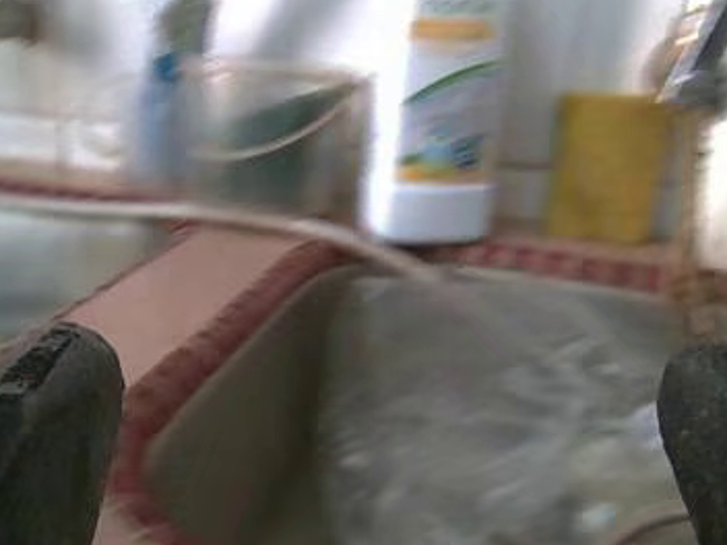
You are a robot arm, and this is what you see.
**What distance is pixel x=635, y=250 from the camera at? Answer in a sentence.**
It's about 20.6in away.

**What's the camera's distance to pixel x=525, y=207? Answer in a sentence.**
It's 22.6in away.

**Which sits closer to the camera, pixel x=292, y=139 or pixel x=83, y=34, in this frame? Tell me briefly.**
Closer: pixel x=292, y=139

